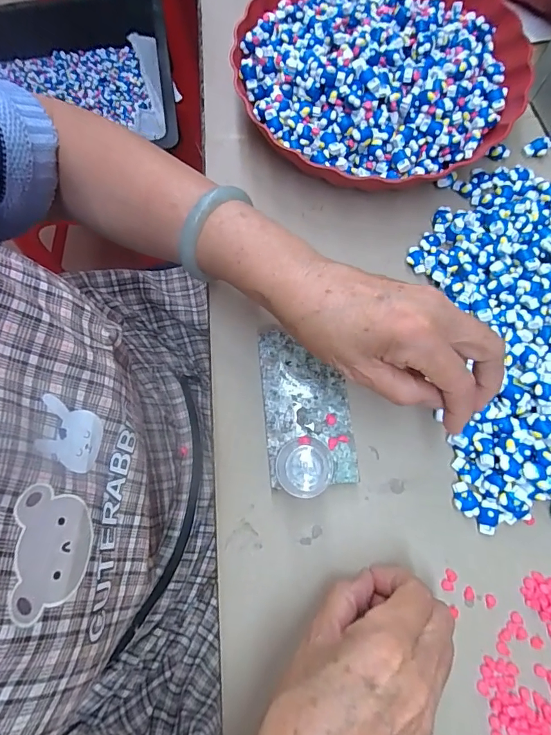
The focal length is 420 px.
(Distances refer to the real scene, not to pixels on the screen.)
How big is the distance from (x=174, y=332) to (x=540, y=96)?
0.421 meters

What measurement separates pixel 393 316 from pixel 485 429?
0.447 ft

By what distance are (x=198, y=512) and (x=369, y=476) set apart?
15.9cm

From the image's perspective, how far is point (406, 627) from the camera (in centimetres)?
23.2

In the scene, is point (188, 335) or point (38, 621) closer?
point (38, 621)

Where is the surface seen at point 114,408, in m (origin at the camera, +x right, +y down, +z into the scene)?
(-0.090, 0.021, 0.237)

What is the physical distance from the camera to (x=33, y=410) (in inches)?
7.91

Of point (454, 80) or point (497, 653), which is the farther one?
point (454, 80)

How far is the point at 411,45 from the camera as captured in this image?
1.137 ft

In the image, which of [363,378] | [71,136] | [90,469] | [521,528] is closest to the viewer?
[90,469]

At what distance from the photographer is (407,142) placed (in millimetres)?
333

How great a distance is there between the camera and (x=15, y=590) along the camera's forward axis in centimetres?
17.6

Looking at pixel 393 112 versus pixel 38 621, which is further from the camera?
pixel 393 112

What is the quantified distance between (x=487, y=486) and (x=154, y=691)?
0.315 m

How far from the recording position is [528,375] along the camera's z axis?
29.4cm

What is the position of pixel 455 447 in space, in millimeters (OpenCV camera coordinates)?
(130, 55, 310)

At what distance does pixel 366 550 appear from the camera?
0.304 m

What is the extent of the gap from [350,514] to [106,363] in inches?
7.67

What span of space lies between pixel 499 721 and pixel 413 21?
527 mm

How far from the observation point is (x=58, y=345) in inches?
8.57

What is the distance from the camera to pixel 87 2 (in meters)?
0.702

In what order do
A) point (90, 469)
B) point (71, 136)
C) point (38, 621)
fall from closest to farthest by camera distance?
point (38, 621), point (90, 469), point (71, 136)

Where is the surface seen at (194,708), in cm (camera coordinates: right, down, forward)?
(-7.1, 29.3, 39.2)
